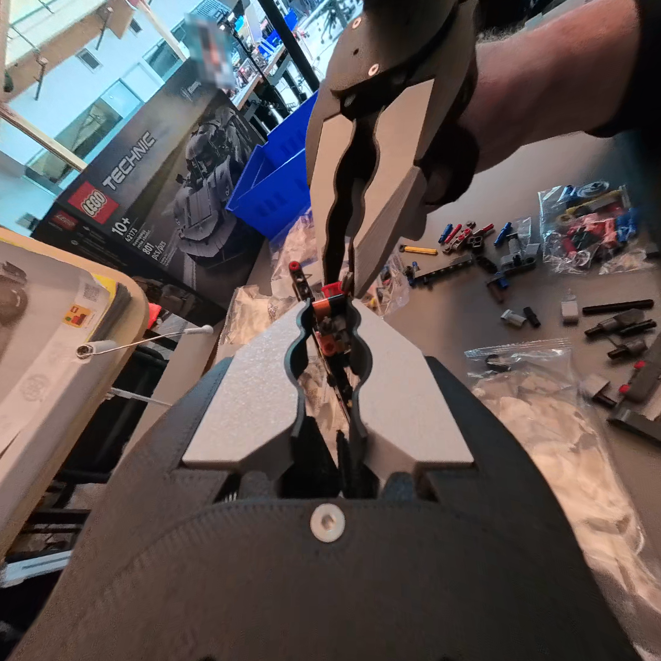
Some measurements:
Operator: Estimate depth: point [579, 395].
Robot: Around 16.6 centimetres
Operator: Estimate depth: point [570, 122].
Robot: Around 18.4 centimetres
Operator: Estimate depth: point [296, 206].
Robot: Around 46.1 centimetres
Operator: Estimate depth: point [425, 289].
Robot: Around 27.3 centimetres
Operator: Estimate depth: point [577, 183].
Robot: Around 23.1 centimetres
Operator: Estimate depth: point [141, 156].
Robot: Around 41.1 centimetres
